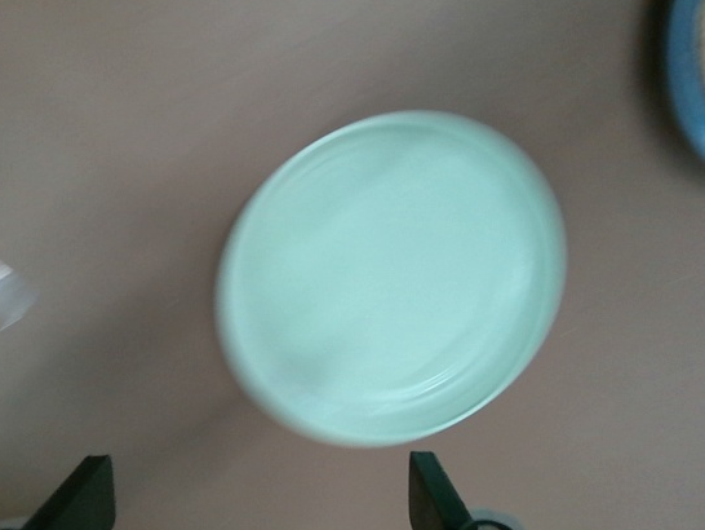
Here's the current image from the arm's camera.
[request] Not the length, the width: how wide is the green plate at 390,282?
[reply] 9.0 inches
